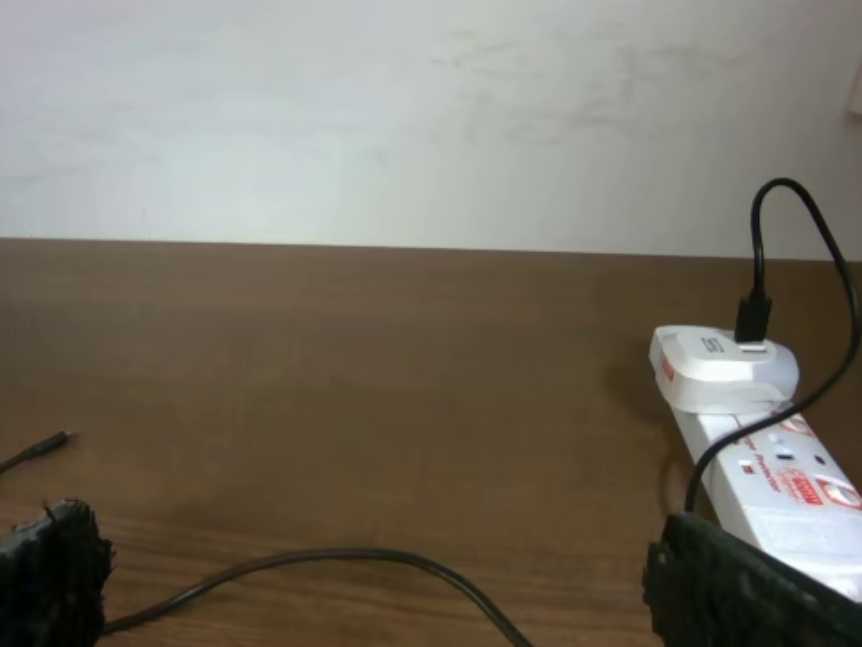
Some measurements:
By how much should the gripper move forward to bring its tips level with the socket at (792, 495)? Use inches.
6.0 in
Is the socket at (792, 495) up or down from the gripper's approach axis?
down
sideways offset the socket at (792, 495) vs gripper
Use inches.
right by 7.9 in
